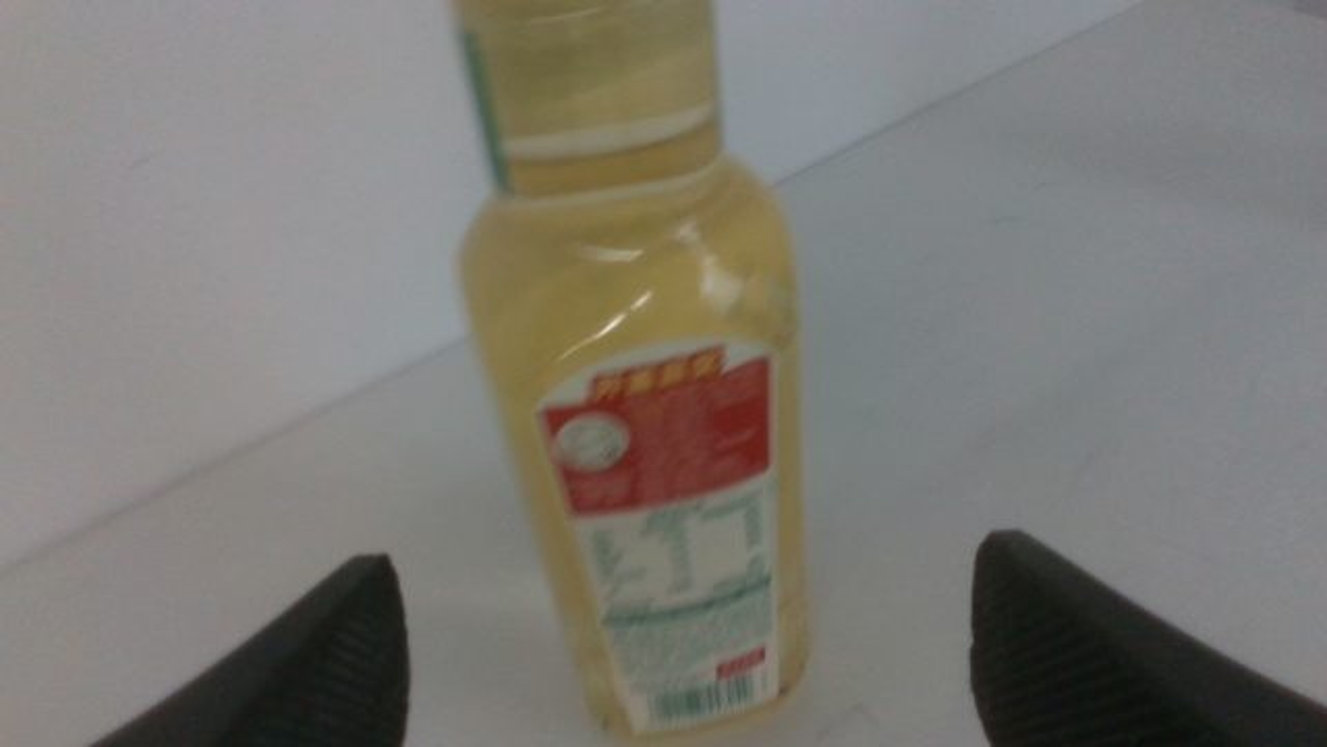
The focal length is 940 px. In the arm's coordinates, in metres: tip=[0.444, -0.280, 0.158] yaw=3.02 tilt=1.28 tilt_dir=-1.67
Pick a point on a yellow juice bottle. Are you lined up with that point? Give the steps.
Yellow juice bottle: at (631, 395)
Where the gripper would land if lowered vertically: below the image
Error right in the image ≈ -0.009 m
Error up in the image ≈ 0.046 m
Image right, in the arm's axes = (cos(yaw), sin(yaw)) = (cos(3.02), sin(3.02)) = (-0.993, 0.121)
Image up, in the arm's axes = (-sin(yaw), cos(yaw)) = (-0.121, -0.993)
Move = error right × image right + error up × image up = -0.009 × (-0.993, 0.121) + 0.046 × (-0.121, -0.993) = (0.003, -0.047) m
Goal = tip + move = (0.444, -0.280) + (0.003, -0.047) = (0.447, -0.327) m
Distance to move = √(0.003² + (-0.047)²) = 0.047 m
Lined up (within 0.02 m)? 0.047 ≥ 0.02, so no
